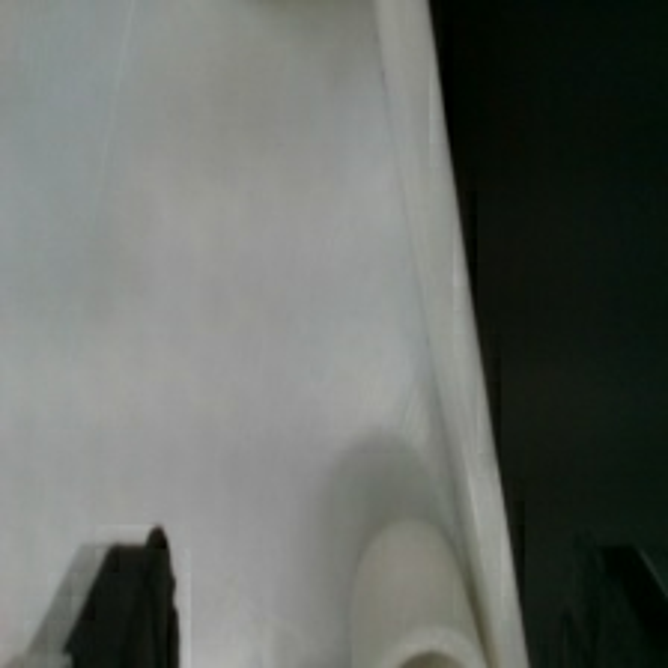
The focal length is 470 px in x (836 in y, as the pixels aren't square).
Taking depth into account, what's the distance between the round socket located at <418, 583> and the spot at pixel <398, 192> in cm?
5.7

Report the depth value at the round socket located at <418, 583>. In cm, please.
12.2

Guess how far the spot at pixel <102, 526> is from the lens. In cm, please.
13.0

From the camera, how far is the spot at pixel <64, 562> in cm?
13.1

From the camera, how far is the spot at pixel <210, 368> in cm?
12.4

Depth of the spot at pixel <398, 192> from the viewer in cm?
11.8

